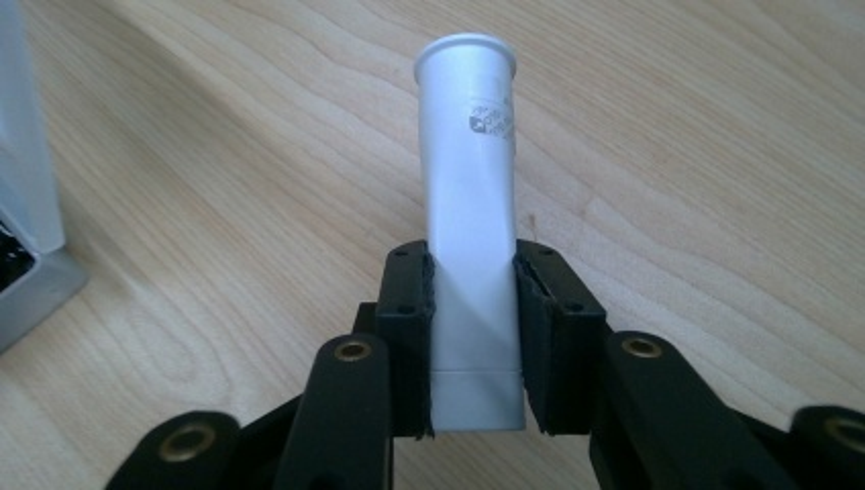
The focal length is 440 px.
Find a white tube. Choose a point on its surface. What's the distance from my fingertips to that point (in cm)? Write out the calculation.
Where the fingertips would meet: pixel (466, 278), depth ≈ 11.2 cm
White tube: pixel (466, 64), depth ≈ 8.7 cm
Forward = object depth - fingertip depth = 8.7 - 11.2 = -2.5 cm
Right of the fingertips ≈ -0.2 cm
Down from the fingertips ≈ -4.4 cm
Total distance = √(forward² + right² + down²) = √((-2.5)² + (-0.2)² + (-4.4)²) = 5.1 cm
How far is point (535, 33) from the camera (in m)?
0.171
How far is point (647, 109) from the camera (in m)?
0.160
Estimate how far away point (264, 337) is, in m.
0.134
